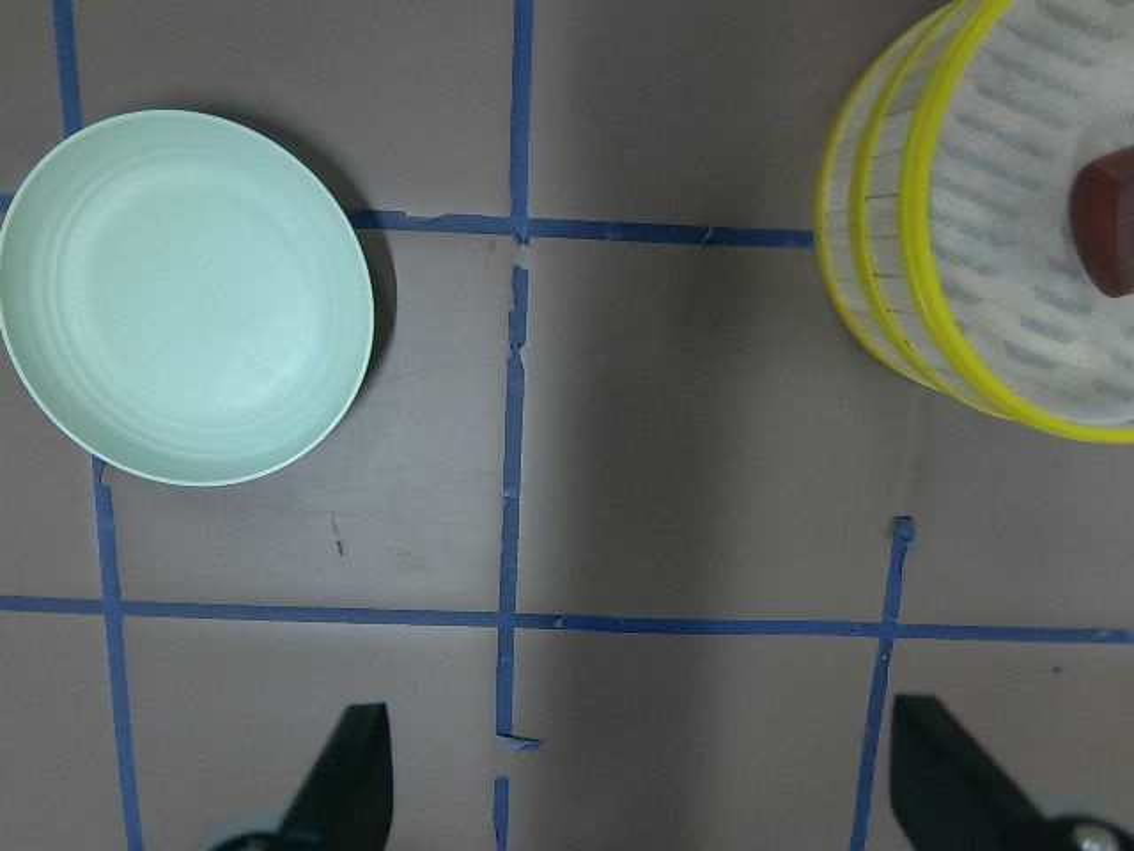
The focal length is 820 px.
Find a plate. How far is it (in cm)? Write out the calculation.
Position in the image: (186, 302)
Edge pixels: (186, 112), (186, 483)
Span in the image = 483 - 112 = 371 px
Real span: about 19.9 cm
Distance = focal length * real span / span in the image = 820 * 19.9 / 371 = 44.0 cm
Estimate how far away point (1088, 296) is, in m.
0.390
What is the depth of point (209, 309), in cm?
46.1
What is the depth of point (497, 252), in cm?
46.4
